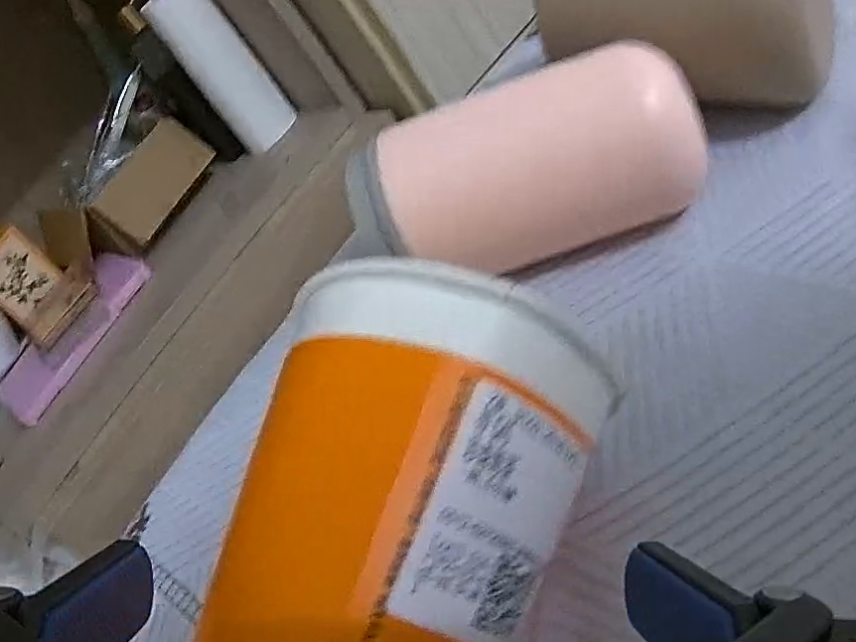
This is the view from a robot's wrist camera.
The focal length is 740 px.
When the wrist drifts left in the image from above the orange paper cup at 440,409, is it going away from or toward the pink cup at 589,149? away from
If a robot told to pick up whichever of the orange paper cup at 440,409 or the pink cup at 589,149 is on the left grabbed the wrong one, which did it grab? the pink cup
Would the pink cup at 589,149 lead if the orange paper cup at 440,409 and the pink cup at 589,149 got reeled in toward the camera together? no
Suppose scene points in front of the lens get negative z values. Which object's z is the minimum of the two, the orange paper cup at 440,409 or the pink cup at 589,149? the pink cup
